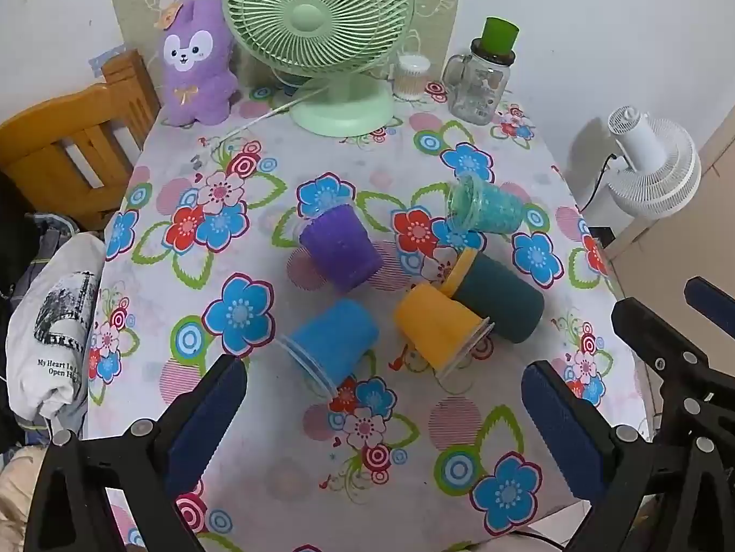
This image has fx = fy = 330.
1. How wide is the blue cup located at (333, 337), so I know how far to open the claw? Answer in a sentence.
The blue cup located at (333, 337) is approximately 5.6 cm in width.
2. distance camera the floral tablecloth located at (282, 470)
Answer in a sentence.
The depth of the floral tablecloth located at (282, 470) is 26.9 cm.
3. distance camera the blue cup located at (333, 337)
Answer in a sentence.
The camera is separated from the blue cup located at (333, 337) by 28.0 cm.
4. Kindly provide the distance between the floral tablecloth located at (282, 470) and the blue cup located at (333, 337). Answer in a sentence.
As the crow flies, the floral tablecloth located at (282, 470) to the blue cup located at (333, 337) is 15.0 cm.
